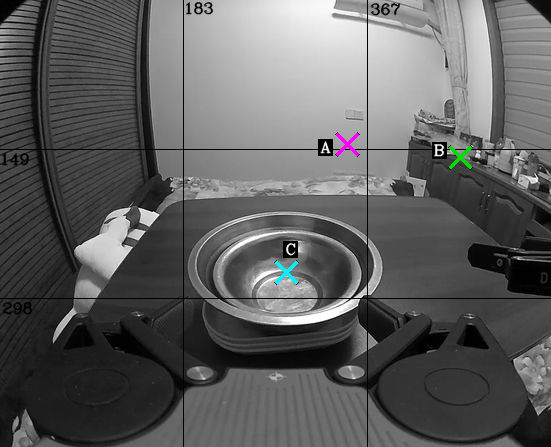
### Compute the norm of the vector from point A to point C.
219.1 cm.

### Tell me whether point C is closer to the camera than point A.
Yep.

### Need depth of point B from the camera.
148.1 cm.

